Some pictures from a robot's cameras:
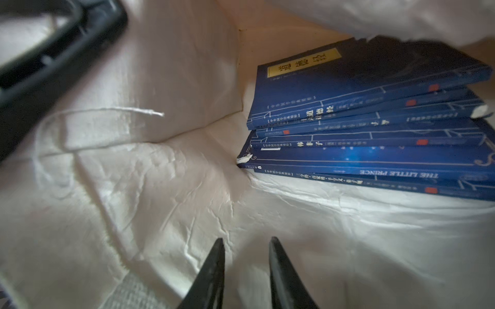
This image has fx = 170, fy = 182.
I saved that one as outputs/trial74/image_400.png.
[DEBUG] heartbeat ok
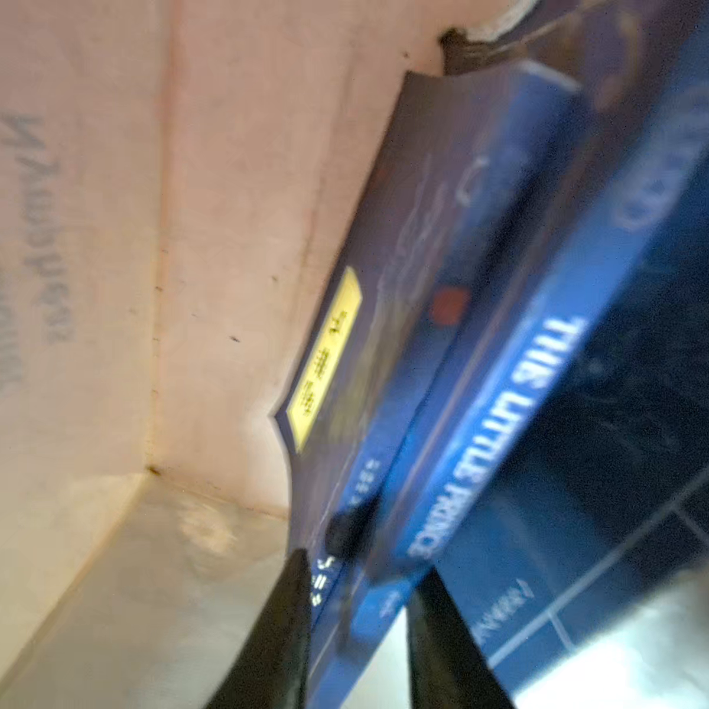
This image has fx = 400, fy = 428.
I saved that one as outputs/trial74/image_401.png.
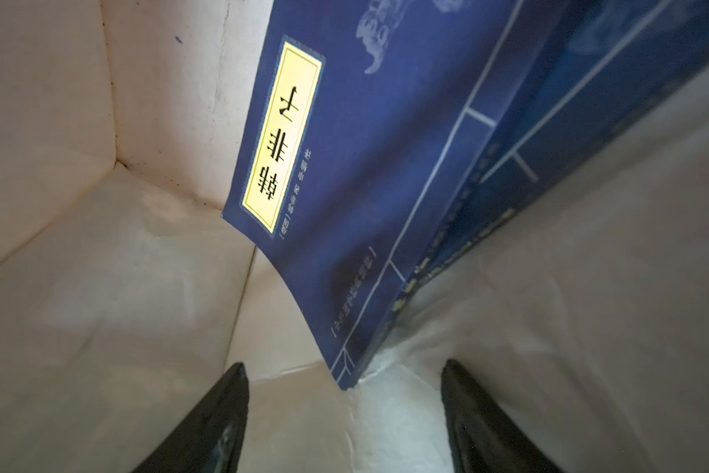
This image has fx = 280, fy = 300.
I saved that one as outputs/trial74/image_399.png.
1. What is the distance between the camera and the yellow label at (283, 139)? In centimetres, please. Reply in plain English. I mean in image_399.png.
12.6 cm.
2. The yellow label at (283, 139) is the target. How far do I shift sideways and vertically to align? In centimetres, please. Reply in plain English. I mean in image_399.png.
2.7 cm left and 6.3 cm up to line up with the yellow label at (283, 139).
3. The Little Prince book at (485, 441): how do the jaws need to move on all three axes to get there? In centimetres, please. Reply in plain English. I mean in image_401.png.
Head 2.1 cm right, 4.7 cm up and 1.1 cm back.
